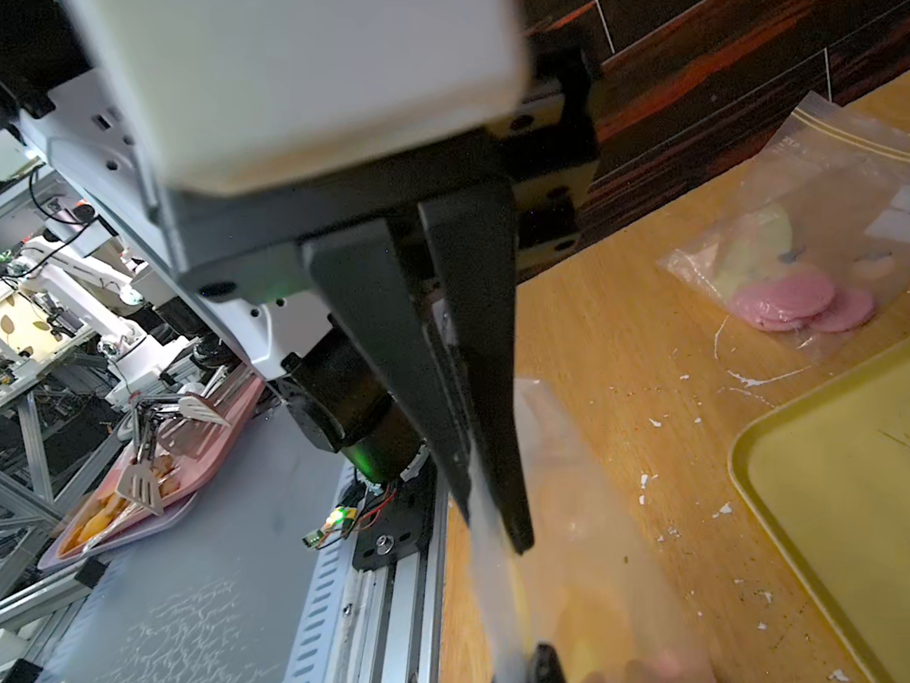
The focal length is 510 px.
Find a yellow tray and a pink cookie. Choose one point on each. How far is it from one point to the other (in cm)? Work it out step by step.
Yellow tray: pixel (873, 472), depth ~ 27.2 cm
Pink cookie: pixel (852, 304), depth ~ 35.7 cm
Difference across the image ~ 10.6 cm
Depth difference = 35.7 - 27.2 = 8.5 cm
Total distance = sqrt(difference across the image**2 + depth difference**2) = sqrt(10.6**2 + 8.5**2) = 13.6 cm
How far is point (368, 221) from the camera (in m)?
0.11
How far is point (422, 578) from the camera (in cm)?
38.1
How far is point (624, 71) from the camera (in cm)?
59.3
